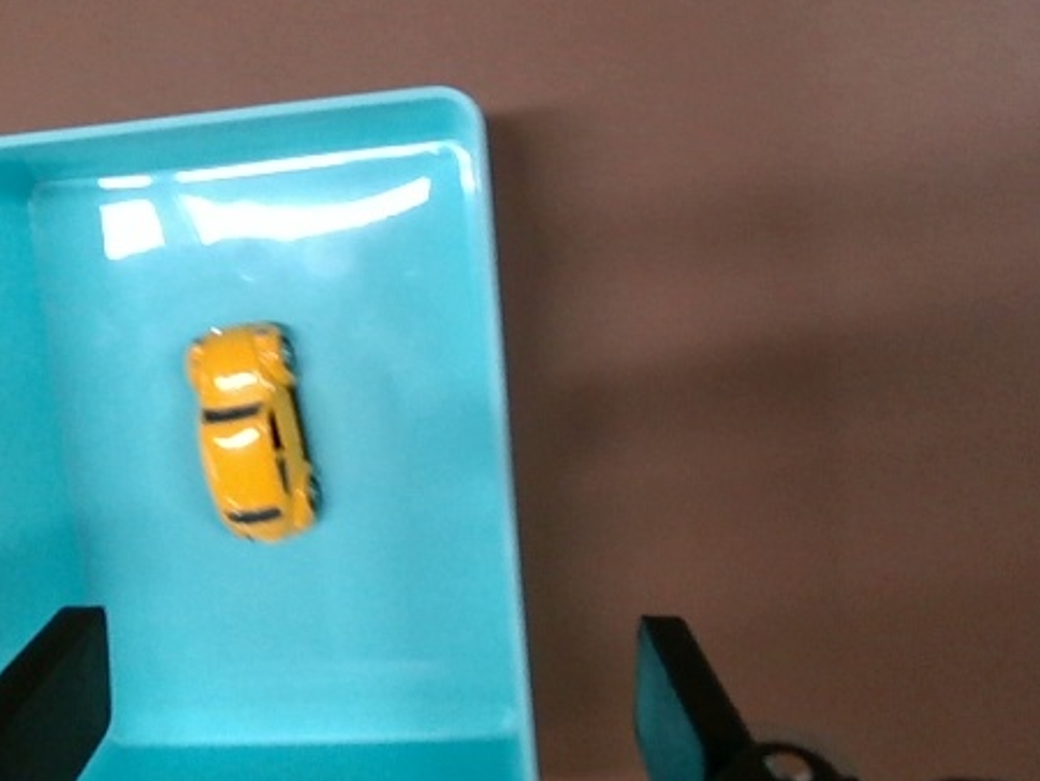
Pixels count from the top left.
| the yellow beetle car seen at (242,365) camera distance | 41.9 centimetres |
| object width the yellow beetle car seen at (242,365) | 4.7 centimetres |
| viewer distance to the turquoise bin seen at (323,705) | 46.5 centimetres |
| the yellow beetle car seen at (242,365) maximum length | 10.2 centimetres |
